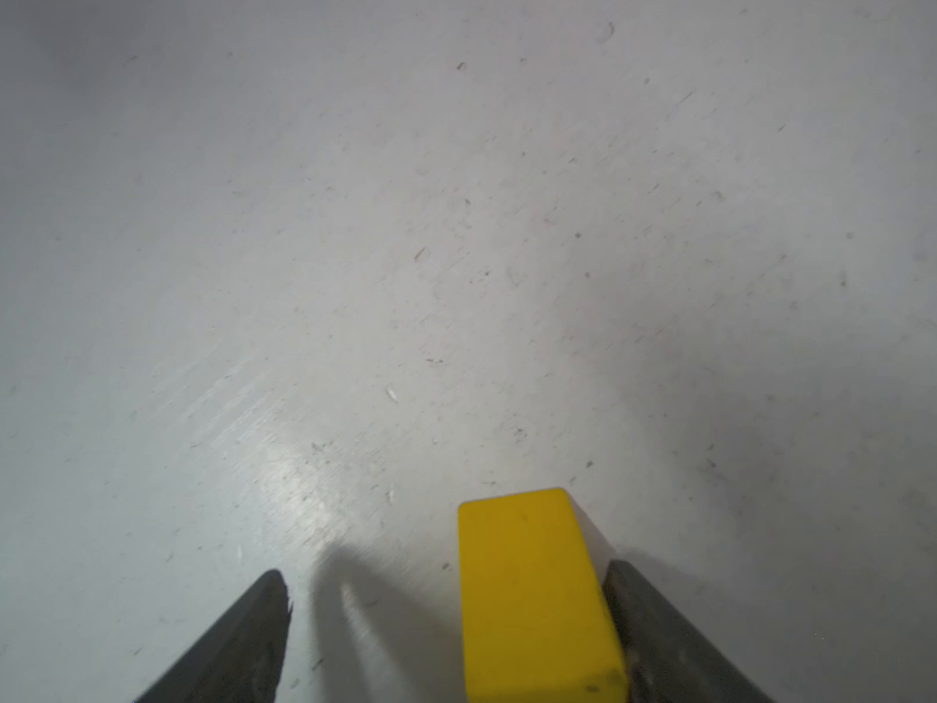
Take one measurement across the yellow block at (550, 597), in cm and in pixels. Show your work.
Physical span ≈ 3.0 cm
Edge pixels: (462, 603), (602, 595)
Span in pixels = √((602 − 462)² + (603 − 595)²) = 140 px
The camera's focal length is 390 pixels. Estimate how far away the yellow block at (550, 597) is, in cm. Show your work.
Depth = focal length × physical span ÷ span in pixels = 390 × 3.0 ÷ 140 = 8.4 cm
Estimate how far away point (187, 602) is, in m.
0.11
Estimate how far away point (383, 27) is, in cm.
14.0
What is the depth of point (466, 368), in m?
0.11
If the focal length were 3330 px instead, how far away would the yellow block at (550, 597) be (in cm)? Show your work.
Depth = focal length × physical span ÷ span in pixels = 3330 × 3.0 ÷ 140 = 71.4 cm
